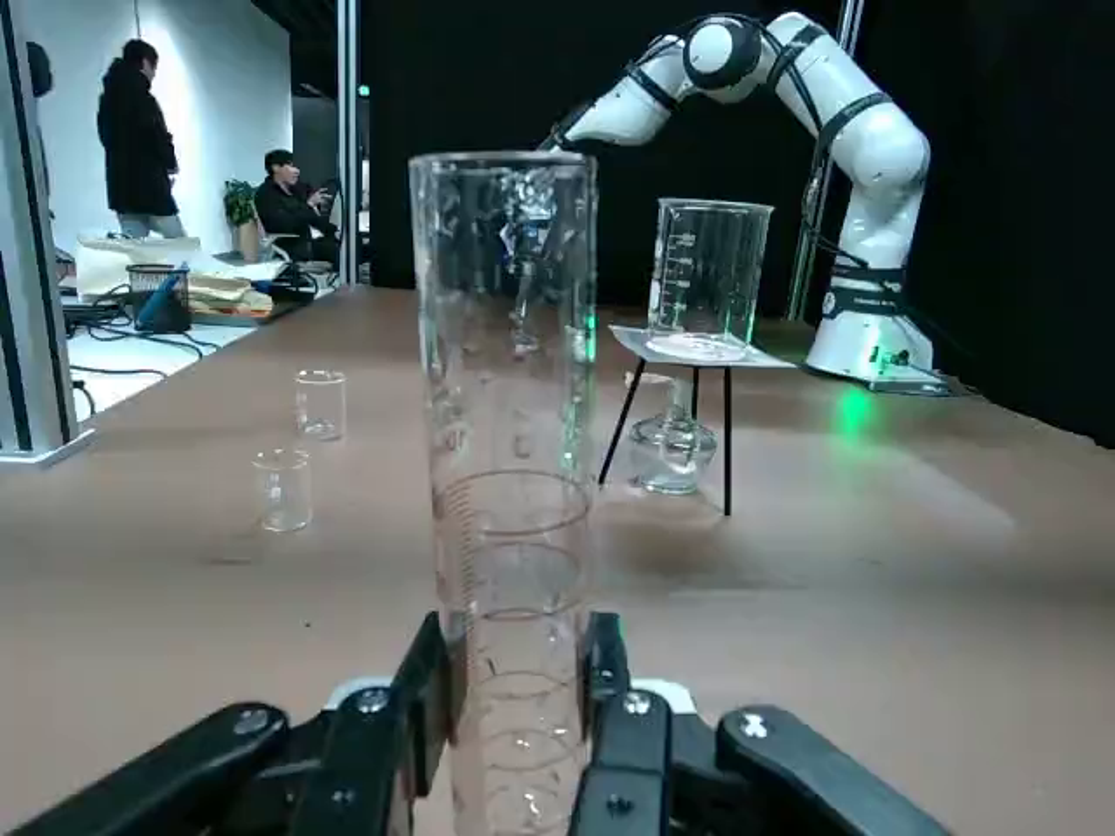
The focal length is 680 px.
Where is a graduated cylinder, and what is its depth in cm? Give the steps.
Position in the image: (507, 438)
Opposite edges: (431, 498), (593, 489)
Span in the image = √((593 − 431)² + (498 − 489)²) = 162 px
Actual span ≈ 2.9 cm
Depth = focal length × actual span / span in the image = 680 × 2.9 / 162 = 12.2 cm
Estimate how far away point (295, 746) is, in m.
0.105
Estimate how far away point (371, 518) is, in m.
0.507
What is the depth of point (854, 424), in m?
0.858
